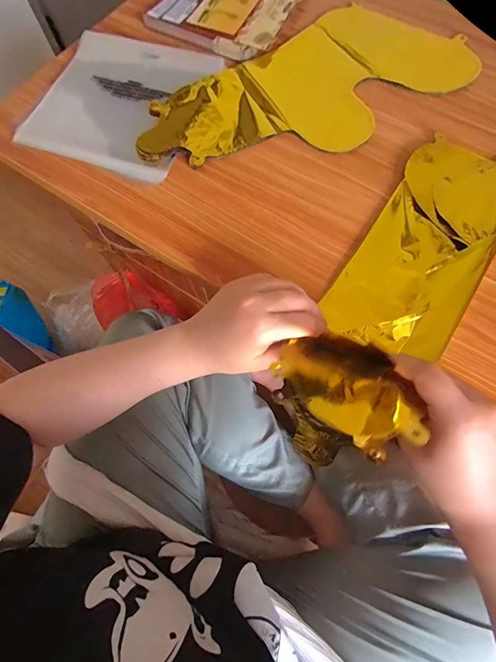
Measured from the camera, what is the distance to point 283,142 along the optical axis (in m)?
0.409

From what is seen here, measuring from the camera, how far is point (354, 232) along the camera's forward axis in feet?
1.205

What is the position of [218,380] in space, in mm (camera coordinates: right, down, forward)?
(-43, 72, 491)

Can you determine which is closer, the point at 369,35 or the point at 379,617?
the point at 379,617

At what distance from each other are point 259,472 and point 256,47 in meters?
0.582

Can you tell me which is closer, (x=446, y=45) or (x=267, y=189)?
(x=267, y=189)

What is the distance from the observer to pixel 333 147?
40.5 centimetres

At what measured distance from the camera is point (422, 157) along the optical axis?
0.388 m

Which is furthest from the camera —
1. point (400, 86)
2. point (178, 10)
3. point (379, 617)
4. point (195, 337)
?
point (178, 10)

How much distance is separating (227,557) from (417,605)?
22.5 cm

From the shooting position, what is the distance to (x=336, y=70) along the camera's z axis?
440mm

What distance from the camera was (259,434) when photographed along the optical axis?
49.4 cm

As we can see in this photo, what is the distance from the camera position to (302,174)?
397mm

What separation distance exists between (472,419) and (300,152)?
335mm

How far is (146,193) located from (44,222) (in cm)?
165.0

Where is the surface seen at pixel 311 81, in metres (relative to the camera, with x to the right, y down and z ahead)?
(0.081, -0.317, 0.438)

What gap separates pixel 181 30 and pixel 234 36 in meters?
0.077

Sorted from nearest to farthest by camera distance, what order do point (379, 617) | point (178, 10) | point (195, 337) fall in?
point (195, 337) < point (379, 617) < point (178, 10)

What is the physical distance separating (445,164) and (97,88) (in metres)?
0.434

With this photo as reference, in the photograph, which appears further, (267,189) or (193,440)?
(193,440)

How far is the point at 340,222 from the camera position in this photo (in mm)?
374

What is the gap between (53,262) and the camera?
72.93 inches

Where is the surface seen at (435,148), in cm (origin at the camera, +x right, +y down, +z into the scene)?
(21.5, -20.8, 39.1)
